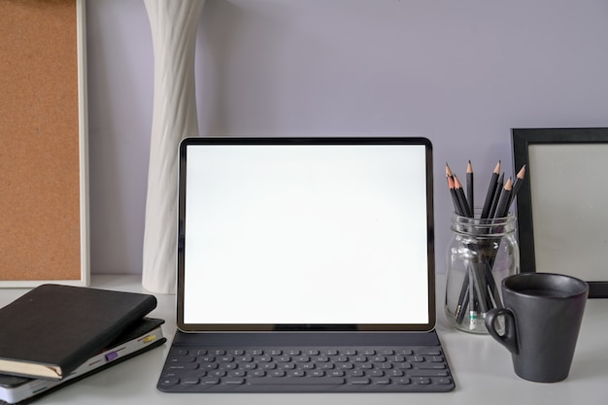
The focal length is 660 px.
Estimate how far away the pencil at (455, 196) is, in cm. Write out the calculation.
Opposite edges: (448, 176), (459, 215)
True size across the view ≈ 4.9 cm
Size in the image = √((459 - 448)² + (215 - 176)²) = 41 px
Depth = focal length × true size / size in the image = 660 × 4.9 / 41 = 78.9 cm
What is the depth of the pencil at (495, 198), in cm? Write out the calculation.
Opposite edges: (503, 172), (489, 218)
True size across the view ≈ 5.7 cm
Size in the image = √((503 - 489)² + (218 - 172)²) = 48 px
Depth = focal length × true size / size in the image = 660 × 5.7 / 48 = 78.4 cm
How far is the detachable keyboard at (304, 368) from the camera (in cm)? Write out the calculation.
Opposite edges: (162, 370), (450, 370)
True size across the view ≈ 29.1 cm
Size in the image = 450 - 162 = 288 px
Depth = focal length × true size / size in the image = 660 × 29.1 / 288 = 66.7 cm
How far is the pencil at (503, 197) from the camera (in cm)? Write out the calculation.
Opposite edges: (509, 177), (499, 217)
True size across the view ≈ 4.8 cm
Size in the image = √((509 - 499)² + (217 - 177)²) = 41 px
Depth = focal length × true size / size in the image = 660 × 4.8 / 41 = 77.3 cm
